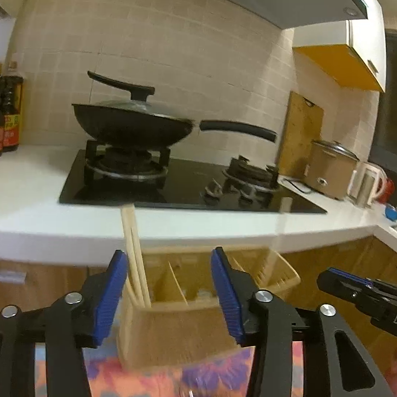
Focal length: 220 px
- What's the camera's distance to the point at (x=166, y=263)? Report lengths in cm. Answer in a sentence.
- The depth of the point at (x=166, y=263) is 22.6 cm.
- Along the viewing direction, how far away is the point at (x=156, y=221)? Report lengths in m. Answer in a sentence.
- The distance from the camera to the point at (x=156, y=221) is 0.346 m.
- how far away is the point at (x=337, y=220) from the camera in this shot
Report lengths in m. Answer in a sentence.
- The estimated depth of the point at (x=337, y=220) from the camera is 0.624 m.
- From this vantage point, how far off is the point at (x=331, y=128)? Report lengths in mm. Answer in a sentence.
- The distance from the camera to the point at (x=331, y=128) is 1254 mm.
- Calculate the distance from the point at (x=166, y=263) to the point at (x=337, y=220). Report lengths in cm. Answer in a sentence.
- The estimated distance from the point at (x=337, y=220) to the point at (x=166, y=263) is 63.0 cm.
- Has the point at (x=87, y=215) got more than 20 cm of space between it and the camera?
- Yes.
